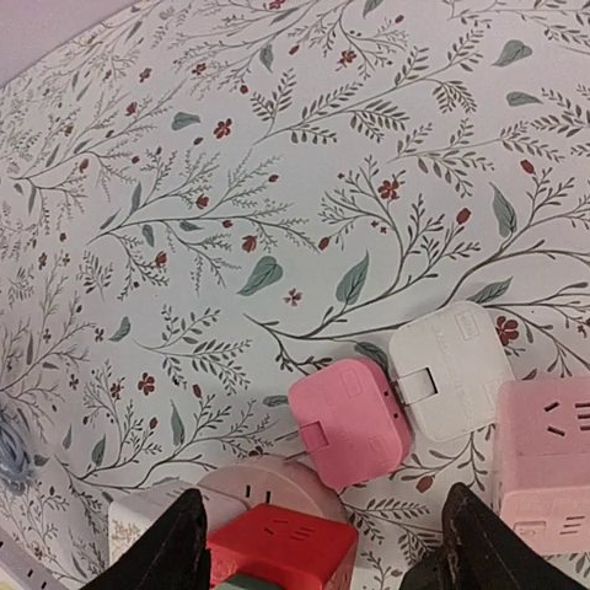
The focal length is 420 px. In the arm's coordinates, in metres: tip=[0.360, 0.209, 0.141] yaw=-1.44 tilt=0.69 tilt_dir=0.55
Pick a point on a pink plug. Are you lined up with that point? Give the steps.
Pink plug: at (357, 436)
Where the gripper would land if lowered straight down: (395, 438)
Offset right in the picture ~ -0.021 m
Offset up in the picture ~ 0.001 m
Picture right, in the arm's axes = (cos(yaw), sin(yaw)) = (cos(-1.44), sin(-1.44)) = (0.130, -0.991)
Picture up, in the arm's axes = (-sin(yaw), cos(yaw)) = (0.991, 0.130)
Move = offset right * picture right + offset up * picture up = -0.021 * (0.130, -0.991) + 0.001 * (0.991, 0.130) = (-0.002, 0.021) m
Target = tip + move = (0.360, 0.209) + (-0.002, 0.021) = (0.358, 0.230) m
Length of the move = sqrt((-0.002)**2 + 0.021**2) = 0.021 m
Lined up (within 0.02 m)? 0.021 >= 0.02, so no
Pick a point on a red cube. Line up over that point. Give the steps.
Red cube: at (285, 547)
Where the gripper would land if lowered straight down: (395, 438)
Offset right in the picture ~ -0.040 m
Offset up in the picture ~ -0.042 m
Picture right, in the arm's axes = (cos(yaw), sin(yaw)) = (cos(-1.44), sin(-1.44)) = (0.130, -0.991)
Picture up, in the arm's axes = (-sin(yaw), cos(yaw)) = (0.991, 0.130)
Move = offset right * picture right + offset up * picture up = -0.040 * (0.130, -0.991) + (-0.042) * (0.991, 0.130) = (-0.047, 0.034) m
Target = tip + move = (0.360, 0.209) + (-0.047, 0.034) = (0.313, 0.243) m
Length of the move = sqrt((-0.047)**2 + 0.034**2) = 0.058 m
Already lined up (within 0.02 m)? 0.058 >= 0.02, so no
